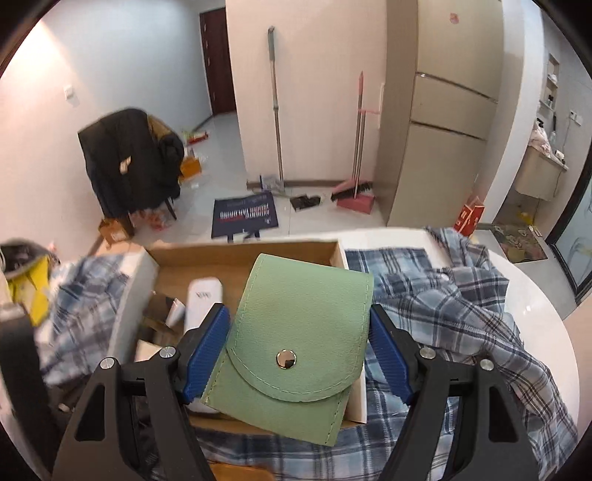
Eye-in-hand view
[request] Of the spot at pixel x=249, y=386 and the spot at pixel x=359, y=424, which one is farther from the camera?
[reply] the spot at pixel x=359, y=424
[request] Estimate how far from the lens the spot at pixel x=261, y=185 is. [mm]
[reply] 1679 millimeters
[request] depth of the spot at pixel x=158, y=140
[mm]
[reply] 1002 millimeters
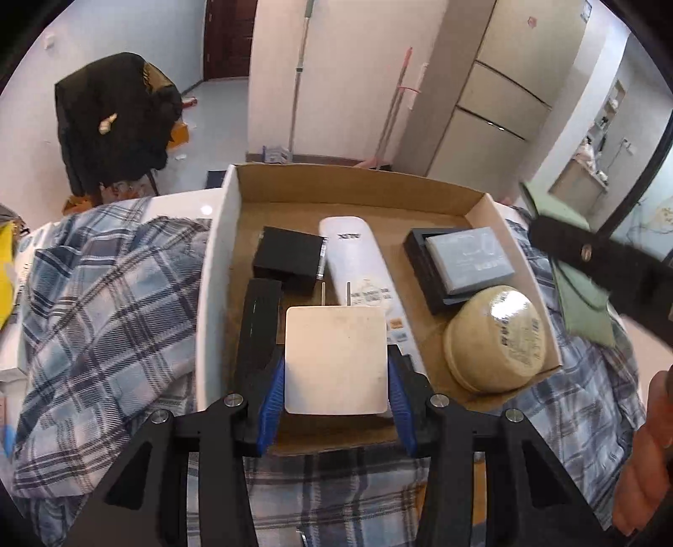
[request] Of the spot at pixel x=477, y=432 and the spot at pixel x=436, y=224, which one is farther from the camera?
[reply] the spot at pixel x=436, y=224
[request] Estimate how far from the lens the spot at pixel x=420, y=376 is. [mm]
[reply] 88 millimeters
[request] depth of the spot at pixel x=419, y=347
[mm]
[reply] 167 millimeters
